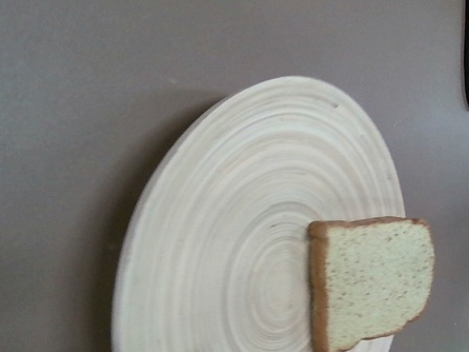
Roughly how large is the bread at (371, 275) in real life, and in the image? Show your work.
Real span ≈ 10.7 cm
Opposite edges: (370, 220), (374, 338)
Span in pixels = √((374 - 370)² + (338 - 220)²) = 118 px
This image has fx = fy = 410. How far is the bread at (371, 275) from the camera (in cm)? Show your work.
Depth = focal length × real span / span in pixels = 410 × 10.7 / 118 = 37.2 cm
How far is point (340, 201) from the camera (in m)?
0.350
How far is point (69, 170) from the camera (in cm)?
20.3
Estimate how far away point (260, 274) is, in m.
0.296
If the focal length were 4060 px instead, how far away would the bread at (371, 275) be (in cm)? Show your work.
Depth = focal length × real span / span in pixels = 4060 × 10.7 / 118 = 368.2 cm
